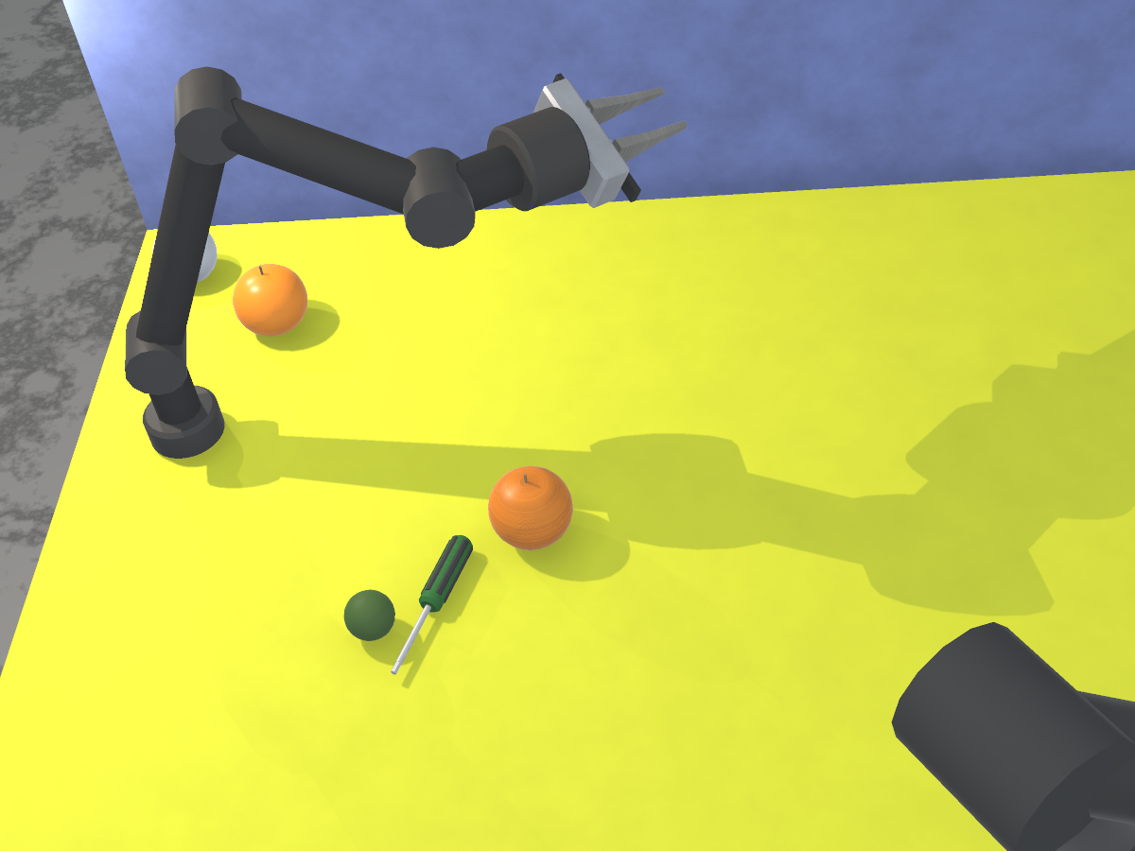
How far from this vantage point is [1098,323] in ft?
4.91

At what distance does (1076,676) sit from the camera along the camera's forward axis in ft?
4.03

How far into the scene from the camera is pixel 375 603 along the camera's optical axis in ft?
4.24

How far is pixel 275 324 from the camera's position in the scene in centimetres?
155.9

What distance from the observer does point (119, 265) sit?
299.1 cm

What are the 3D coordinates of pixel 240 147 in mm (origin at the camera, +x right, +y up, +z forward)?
(-261, 223, 1247)

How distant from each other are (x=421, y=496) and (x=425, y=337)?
215 millimetres

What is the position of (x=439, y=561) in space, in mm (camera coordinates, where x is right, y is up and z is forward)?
(-111, -117, 1348)

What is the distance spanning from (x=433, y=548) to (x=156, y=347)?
30.7 centimetres

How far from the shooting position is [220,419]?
1.50 meters

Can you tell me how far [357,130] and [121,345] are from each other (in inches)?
13.25

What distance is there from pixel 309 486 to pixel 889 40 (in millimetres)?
729

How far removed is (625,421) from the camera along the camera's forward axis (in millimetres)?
1466

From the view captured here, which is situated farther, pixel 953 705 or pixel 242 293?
pixel 242 293

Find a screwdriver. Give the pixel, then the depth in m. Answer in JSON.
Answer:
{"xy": [439, 586], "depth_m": 1.324}

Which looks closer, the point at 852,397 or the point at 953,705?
the point at 953,705

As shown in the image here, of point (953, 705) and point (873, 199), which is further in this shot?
point (873, 199)

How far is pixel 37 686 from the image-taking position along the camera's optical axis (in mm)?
1317
